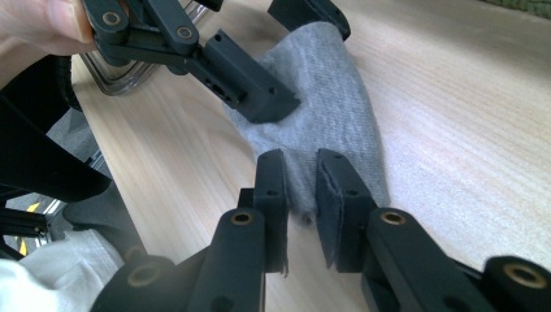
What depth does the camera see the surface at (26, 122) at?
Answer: 0.342 metres.
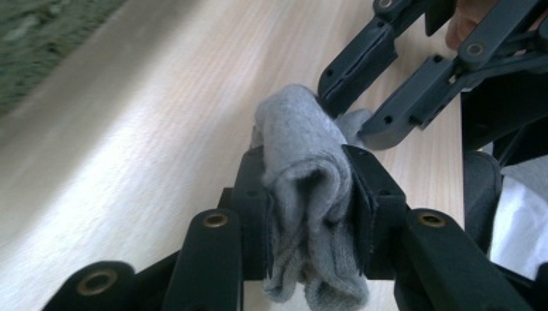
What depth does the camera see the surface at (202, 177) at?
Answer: 0.116 metres.
